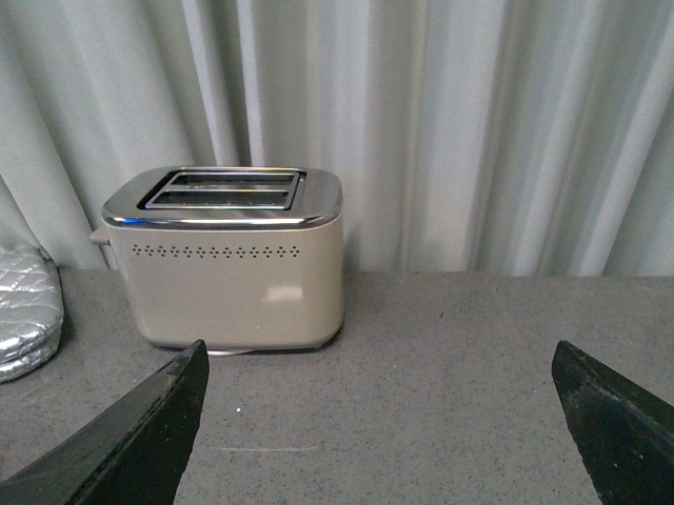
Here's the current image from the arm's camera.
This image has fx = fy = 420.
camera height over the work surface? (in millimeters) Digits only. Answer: 354
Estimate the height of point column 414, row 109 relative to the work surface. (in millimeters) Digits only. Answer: 239
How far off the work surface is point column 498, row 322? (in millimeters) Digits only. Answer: 0
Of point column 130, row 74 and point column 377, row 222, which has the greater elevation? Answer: point column 130, row 74
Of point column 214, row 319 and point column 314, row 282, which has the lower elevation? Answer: point column 214, row 319
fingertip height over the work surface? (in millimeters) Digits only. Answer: 284
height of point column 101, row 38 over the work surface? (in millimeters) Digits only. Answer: 333
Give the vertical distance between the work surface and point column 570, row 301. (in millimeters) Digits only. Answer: 0
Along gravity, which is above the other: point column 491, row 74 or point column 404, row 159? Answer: point column 491, row 74
